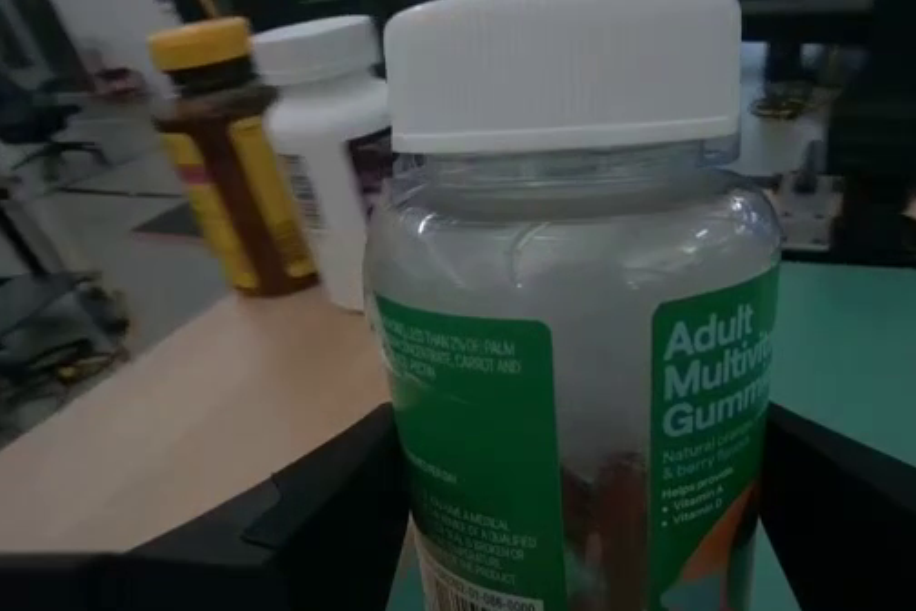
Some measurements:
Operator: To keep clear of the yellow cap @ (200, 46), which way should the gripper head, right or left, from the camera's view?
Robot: right
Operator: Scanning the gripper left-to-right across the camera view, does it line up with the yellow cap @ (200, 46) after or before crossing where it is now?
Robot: before
